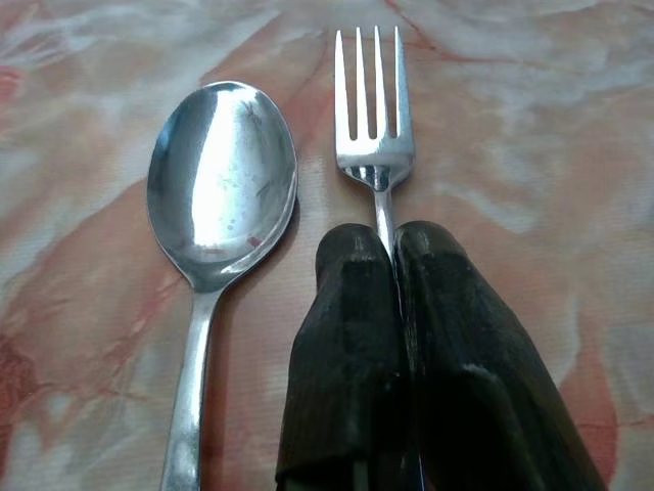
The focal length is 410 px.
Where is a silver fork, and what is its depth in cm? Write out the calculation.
Position in the image: (380, 161)
Edges: (335, 142), (413, 142)
Span in pixels = 413 - 335 = 78 px
Physical span: about 2.5 cm
Depth = focal length * physical span / span in pixels = 410 * 2.5 / 78 = 13.1 cm
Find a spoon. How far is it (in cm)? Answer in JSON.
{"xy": [223, 166], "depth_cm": 10.7}
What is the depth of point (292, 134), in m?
0.133
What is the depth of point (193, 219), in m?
0.102
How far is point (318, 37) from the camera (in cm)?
16.5
